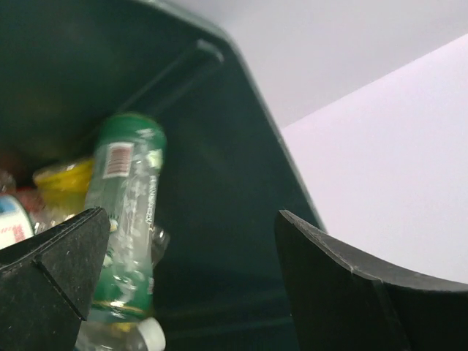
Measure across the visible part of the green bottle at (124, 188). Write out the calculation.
True span ~ 16.8 cm
Edges: (113, 311), (131, 113)
Span in the image = sqrt((131 - 113)**2 + (311 - 113)**2) = 199 px
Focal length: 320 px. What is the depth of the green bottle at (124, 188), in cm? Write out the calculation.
Depth = focal length * true span / span in the image = 320 * 16.8 / 199 = 27.0 cm
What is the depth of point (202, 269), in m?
0.344
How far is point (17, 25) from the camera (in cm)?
16.8
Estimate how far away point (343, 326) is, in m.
0.075
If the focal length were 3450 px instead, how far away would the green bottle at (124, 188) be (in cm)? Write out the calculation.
Depth = focal length * true span / span in the image = 3450 * 16.8 / 199 = 291.3 cm
